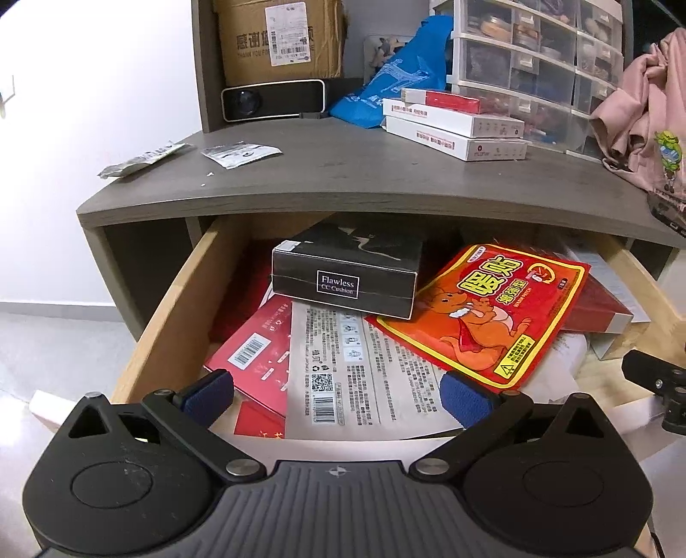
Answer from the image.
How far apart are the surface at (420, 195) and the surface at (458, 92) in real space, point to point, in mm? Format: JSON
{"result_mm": 336}
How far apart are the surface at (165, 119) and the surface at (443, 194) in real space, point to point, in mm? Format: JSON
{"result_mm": 827}
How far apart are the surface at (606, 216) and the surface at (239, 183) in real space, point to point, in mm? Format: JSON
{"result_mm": 359}
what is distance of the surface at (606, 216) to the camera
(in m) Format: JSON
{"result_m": 0.231}
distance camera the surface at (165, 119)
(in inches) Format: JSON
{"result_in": 27.2}
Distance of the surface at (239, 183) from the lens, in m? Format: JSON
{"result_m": 0.260}
